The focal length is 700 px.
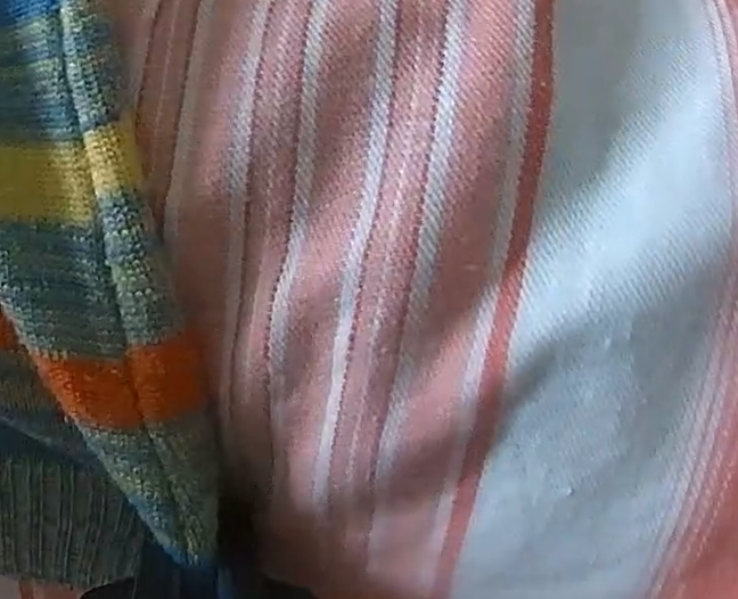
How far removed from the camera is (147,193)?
0.316 feet

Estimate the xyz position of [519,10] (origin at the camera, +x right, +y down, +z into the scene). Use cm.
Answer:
(2.2, -3.9, 8.9)

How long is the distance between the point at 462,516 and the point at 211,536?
0.036 m

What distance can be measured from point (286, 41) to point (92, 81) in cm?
2.9

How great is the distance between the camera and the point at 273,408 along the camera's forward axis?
9.6cm

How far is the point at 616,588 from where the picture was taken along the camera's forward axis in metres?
0.096

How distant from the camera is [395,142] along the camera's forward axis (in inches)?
3.60

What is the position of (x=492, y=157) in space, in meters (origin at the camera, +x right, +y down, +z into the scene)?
(0.017, -0.018, 0.090)

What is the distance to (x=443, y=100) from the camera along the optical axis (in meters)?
0.091

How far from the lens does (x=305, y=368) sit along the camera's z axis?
0.310 feet

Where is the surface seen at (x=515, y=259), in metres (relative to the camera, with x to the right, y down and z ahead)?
(0.020, -0.005, 0.092)

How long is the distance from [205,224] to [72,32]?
37 mm

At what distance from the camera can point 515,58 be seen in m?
0.090

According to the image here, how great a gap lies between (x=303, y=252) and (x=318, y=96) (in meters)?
0.021

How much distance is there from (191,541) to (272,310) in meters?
0.035

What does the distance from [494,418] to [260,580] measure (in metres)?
0.039

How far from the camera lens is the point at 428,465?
0.312 feet

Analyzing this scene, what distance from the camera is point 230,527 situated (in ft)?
0.333
